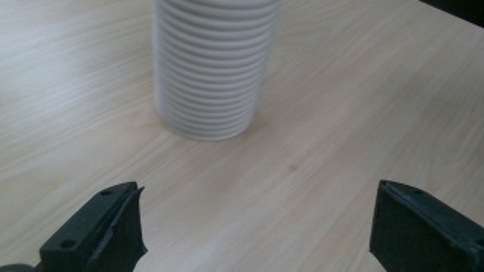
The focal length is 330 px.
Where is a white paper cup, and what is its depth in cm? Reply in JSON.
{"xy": [214, 31], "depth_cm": 17.0}
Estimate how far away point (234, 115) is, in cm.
21.9
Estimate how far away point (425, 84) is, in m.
0.32
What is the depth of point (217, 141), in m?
0.23
